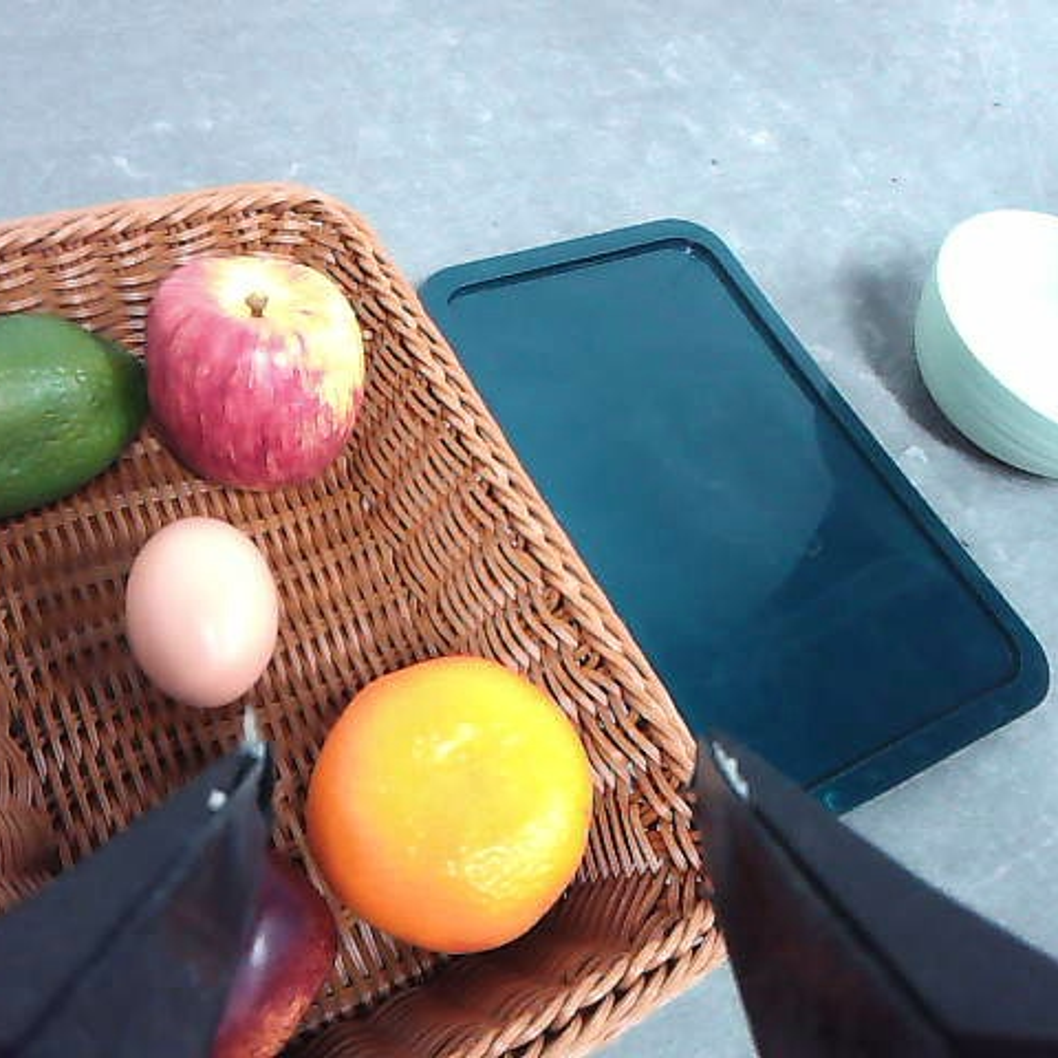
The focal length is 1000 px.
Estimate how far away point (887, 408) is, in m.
0.464
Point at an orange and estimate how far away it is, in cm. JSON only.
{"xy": [452, 783], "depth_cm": 25.4}
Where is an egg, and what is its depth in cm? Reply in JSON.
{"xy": [203, 600], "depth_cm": 28.9}
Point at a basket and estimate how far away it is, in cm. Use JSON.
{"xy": [3, 732], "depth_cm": 28.9}
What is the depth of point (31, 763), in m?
0.295
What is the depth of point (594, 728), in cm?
29.7
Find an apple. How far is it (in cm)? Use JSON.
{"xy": [256, 369], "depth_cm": 30.3}
